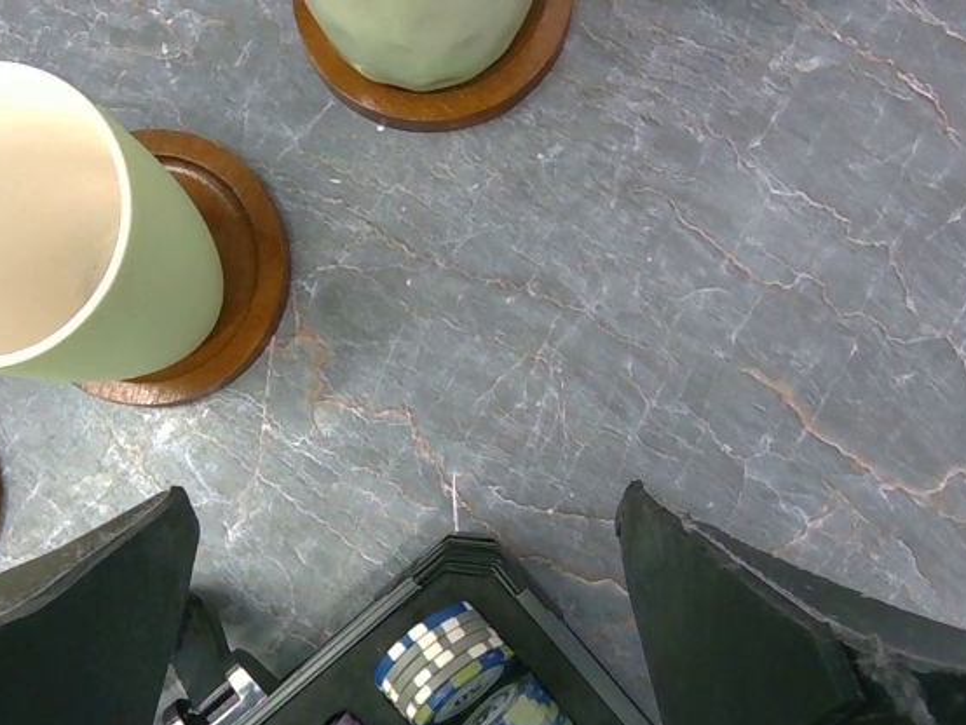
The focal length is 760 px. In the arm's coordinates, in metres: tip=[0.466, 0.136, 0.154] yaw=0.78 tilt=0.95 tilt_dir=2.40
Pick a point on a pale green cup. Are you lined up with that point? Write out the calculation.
Pale green cup: at (18, 230)
Spot straight below the gripper: (432, 487)
Error right in the image ~ -0.136 m
Error up in the image ~ 0.086 m
Image right, in the arm's axes = (cos(yaw), sin(yaw)) = (cos(0.78), sin(0.78)) = (0.711, 0.703)
Image up, in the arm's axes = (-sin(yaw), cos(yaw)) = (-0.703, 0.711)
Move = error right * image right + error up * image up = -0.136 * (0.711, 0.703) + 0.086 * (-0.703, 0.711) = (-0.157, -0.034) m
Target = tip + move = (0.466, 0.136) + (-0.157, -0.034) = (0.309, 0.102) m
Distance to move = sqrt((-0.157)**2 + (-0.034)**2) = 0.161 m
Lined up (within 0.02 m)? 0.161 >= 0.02, so no
